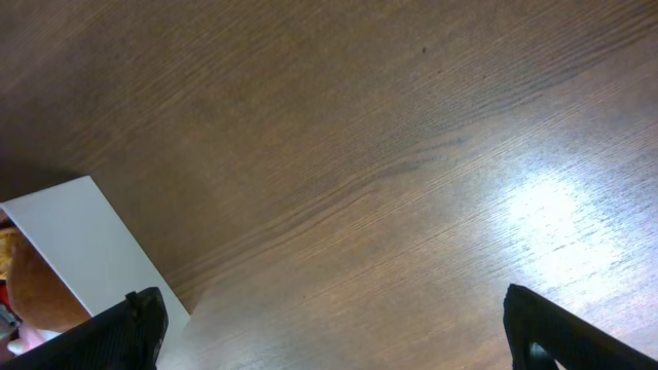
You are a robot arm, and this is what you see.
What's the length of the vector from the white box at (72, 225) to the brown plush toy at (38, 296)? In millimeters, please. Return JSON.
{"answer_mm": 77}
